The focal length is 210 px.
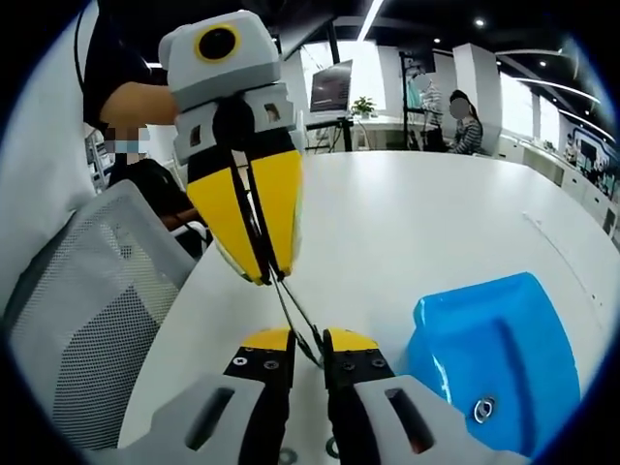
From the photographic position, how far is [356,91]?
339.6cm

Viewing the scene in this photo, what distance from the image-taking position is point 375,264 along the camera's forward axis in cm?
20.8

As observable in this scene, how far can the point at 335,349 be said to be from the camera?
0.082m

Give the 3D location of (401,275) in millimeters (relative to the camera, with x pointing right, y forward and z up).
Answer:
(91, 189, -39)

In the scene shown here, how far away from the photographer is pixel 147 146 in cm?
291.2

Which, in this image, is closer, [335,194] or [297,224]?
[297,224]

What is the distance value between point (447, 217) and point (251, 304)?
0.291 metres

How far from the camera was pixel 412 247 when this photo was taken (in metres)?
0.221

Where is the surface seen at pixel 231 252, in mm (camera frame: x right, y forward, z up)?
(-26, 63, -5)

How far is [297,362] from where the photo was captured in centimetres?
13.3

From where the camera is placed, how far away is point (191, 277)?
22.5cm

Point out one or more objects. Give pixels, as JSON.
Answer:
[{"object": "tweezers", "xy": [296, 319]}]

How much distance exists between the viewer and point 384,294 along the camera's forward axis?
0.575 ft

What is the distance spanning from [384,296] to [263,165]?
15.3 centimetres

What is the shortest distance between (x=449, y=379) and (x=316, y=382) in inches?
3.83

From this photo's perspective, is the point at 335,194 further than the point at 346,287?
Yes

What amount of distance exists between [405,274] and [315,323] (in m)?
0.102

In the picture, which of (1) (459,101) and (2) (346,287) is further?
(1) (459,101)
